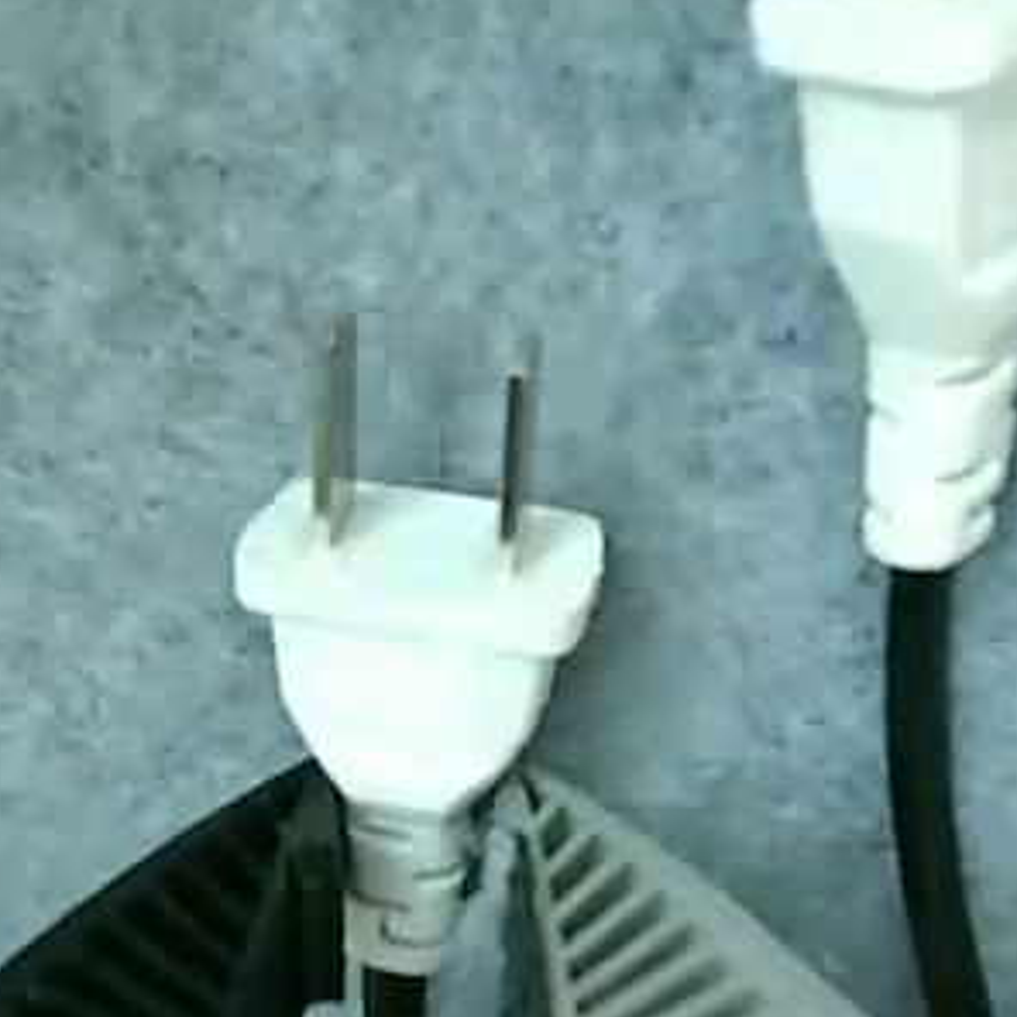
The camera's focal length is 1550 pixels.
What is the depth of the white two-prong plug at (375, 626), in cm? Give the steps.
Actual size ≈ 2.3 cm
Endpoints: (235, 566), (545, 699)
Apparent size = √((545 − 235)² + (699 − 566)²) = 337 px
Depth = focal length × actual size / apparent size = 1550 × 2.3 / 337 = 10.6 cm
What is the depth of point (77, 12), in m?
0.104
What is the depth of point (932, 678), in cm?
10.9
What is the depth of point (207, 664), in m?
0.124
